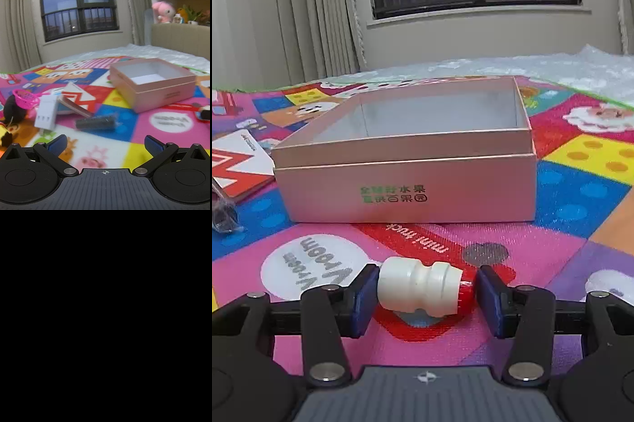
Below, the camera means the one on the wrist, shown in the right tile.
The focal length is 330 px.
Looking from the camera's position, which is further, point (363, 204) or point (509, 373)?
point (363, 204)

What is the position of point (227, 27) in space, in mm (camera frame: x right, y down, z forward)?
(-966, -879, 1267)

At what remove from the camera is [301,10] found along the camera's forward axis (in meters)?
1.826

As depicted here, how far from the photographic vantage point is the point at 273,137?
54.9 cm

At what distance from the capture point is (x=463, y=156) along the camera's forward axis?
0.216 metres

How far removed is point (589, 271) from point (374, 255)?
0.439 feet

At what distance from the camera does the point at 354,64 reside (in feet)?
6.517

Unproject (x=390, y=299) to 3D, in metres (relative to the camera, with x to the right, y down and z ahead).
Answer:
(-0.013, 0.035, 0.131)

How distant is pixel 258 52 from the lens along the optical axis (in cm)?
157.6

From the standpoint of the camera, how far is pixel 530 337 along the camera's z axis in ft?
0.227

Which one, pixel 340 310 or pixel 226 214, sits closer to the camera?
pixel 340 310

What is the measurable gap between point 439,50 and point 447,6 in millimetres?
314

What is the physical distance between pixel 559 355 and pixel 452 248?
104 millimetres

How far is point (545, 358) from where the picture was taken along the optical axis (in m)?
0.061

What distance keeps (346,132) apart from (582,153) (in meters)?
0.255

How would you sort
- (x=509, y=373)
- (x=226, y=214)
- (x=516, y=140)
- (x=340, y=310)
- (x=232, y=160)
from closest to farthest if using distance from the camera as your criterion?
(x=509, y=373), (x=340, y=310), (x=516, y=140), (x=226, y=214), (x=232, y=160)

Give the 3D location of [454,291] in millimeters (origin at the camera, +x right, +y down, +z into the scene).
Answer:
(12, 31, 129)

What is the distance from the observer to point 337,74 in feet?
6.576

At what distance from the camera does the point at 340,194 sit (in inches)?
9.85

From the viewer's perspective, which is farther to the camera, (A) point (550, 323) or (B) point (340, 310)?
(B) point (340, 310)

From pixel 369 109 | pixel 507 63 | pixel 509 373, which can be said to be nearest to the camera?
pixel 509 373

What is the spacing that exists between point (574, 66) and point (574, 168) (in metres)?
0.755

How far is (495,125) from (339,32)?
1.912 metres
